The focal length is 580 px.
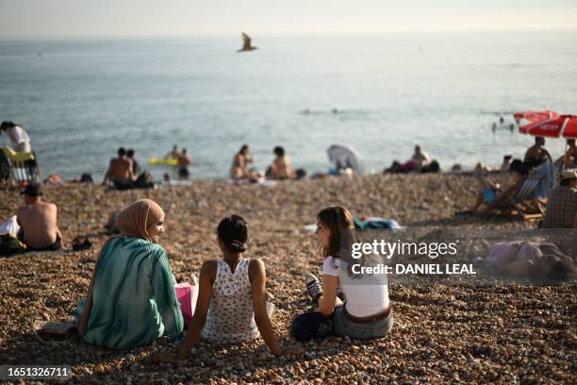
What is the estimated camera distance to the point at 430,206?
38.9ft

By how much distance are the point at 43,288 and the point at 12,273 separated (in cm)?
89

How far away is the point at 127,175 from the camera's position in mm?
13477

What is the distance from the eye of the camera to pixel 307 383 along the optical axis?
145 inches

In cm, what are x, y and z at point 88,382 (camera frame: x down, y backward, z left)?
(122, -374, 129)

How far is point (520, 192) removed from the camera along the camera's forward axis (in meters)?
9.87

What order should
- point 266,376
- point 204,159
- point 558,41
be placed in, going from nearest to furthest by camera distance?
point 266,376
point 558,41
point 204,159

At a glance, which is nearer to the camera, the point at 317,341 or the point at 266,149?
the point at 317,341

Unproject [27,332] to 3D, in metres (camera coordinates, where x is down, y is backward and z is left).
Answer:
(1.11, -4.61, 2.07)

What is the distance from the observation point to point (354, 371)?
384 centimetres

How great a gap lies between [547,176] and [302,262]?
16.6 feet

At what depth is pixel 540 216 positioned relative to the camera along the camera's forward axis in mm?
9836

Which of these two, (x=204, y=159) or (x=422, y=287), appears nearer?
(x=422, y=287)

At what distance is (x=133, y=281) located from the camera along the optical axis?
411 centimetres

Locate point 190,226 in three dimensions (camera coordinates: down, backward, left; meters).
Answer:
(0.62, -10.52, 1.77)

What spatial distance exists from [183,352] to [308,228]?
255 inches

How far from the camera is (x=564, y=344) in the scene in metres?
4.12

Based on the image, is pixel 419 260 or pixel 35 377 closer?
pixel 35 377

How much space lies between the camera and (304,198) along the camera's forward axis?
41.7 ft

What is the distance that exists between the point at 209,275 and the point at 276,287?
2056mm

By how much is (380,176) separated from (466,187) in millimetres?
2397

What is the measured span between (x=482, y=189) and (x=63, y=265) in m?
7.25

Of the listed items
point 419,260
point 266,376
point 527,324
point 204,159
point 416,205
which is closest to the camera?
point 266,376
